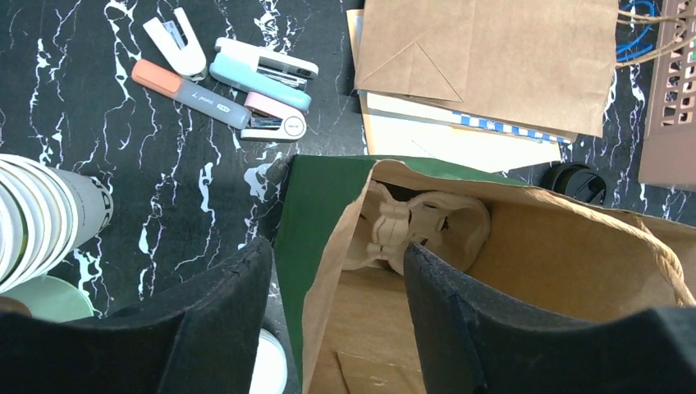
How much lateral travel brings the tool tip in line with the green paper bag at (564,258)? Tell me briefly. Best guess: 17.7 cm right.
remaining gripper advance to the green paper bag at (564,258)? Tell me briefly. Around 6.0 cm forward.
